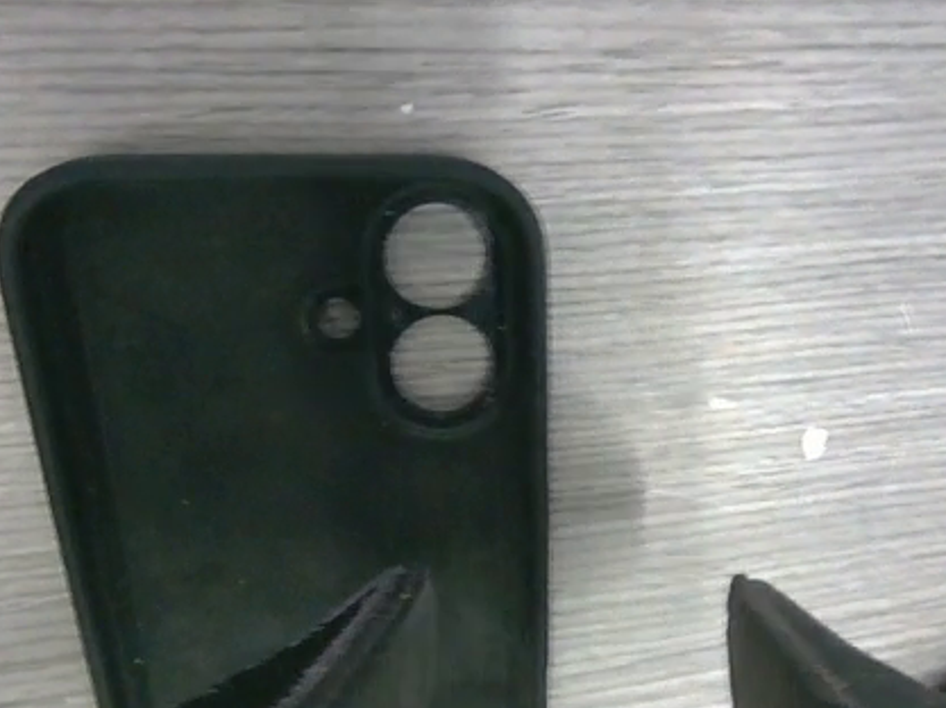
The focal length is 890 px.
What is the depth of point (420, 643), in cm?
14.2
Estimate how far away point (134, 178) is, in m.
0.13
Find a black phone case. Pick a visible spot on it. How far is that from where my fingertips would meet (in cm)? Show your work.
Where the fingertips would meet: at (576, 597), depth ≈ 14.9 cm
Black phone case: at (257, 509), depth ≈ 14.8 cm
Forward = object depth - fingertip depth = 14.8 - 14.9 = -0.1 cm
Right of the fingertips ≈ -5.3 cm
Down from the fingertips ≈ -1.5 cm
Straight-line distance = √(forward² + right² + down²) = √((-0.1)² + (-5.3)² + (-1.5)²) = 5.5 cm
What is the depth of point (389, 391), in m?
0.15
